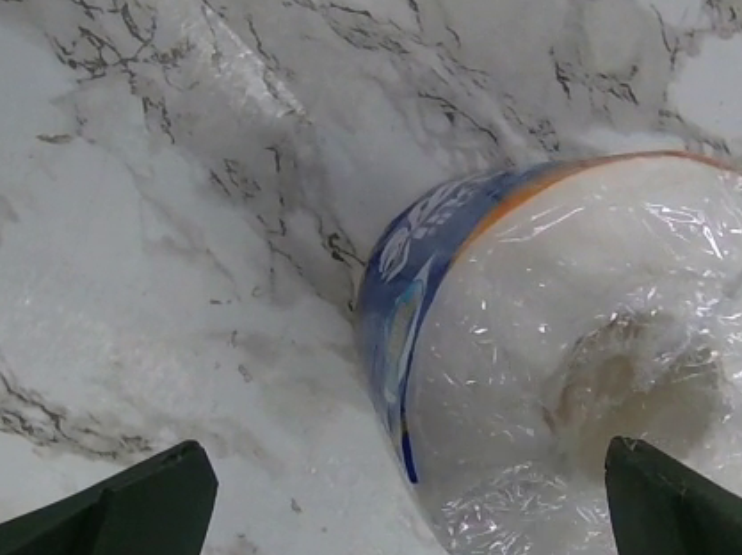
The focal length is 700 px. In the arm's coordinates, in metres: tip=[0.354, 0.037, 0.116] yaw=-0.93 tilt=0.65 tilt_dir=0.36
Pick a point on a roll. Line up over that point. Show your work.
Roll: pixel (621, 378)
Where the gripper would land: (407, 455)
Gap right in the image ≈ 0.046 m
Gap up in the image ≈ 0.016 m
Image right, in the arm's axes = (cos(yaw), sin(yaw)) = (cos(-0.93), sin(-0.93)) = (0.598, -0.802)
Image up, in the arm's axes = (-sin(yaw), cos(yaw)) = (0.802, 0.598)
Move = gap right × image right + gap up × image up = 0.046 × (0.598, -0.802) + 0.016 × (0.802, 0.598) = (0.040, -0.027) m
Goal = tip + move = (0.354, 0.037) + (0.040, -0.027) = (0.394, 0.010) m
Length of the move = √(0.040² + (-0.027)²) = 0.048 m
Lined up before moving (within 0.02 m)? 0.048 ≥ 0.02, so no
